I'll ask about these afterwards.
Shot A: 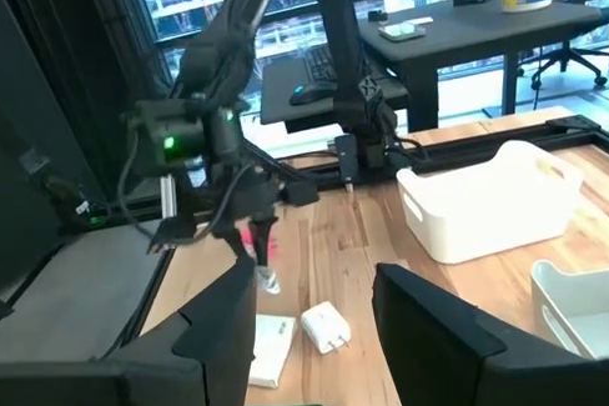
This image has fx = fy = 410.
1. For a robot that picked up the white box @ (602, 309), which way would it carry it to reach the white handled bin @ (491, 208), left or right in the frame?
Left
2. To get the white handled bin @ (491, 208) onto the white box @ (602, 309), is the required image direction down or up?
Down
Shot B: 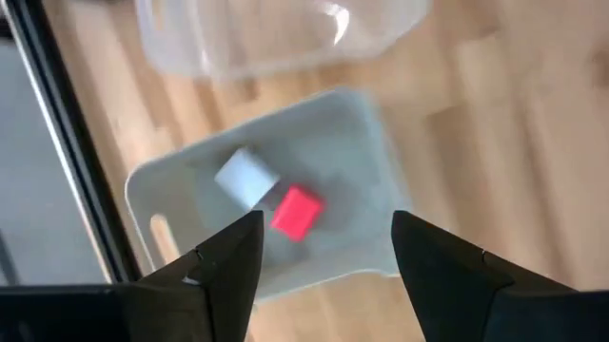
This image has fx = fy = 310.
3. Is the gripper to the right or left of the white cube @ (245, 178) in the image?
Right
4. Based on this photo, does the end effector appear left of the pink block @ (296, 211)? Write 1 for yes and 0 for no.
0
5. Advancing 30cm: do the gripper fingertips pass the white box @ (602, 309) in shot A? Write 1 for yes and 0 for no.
1
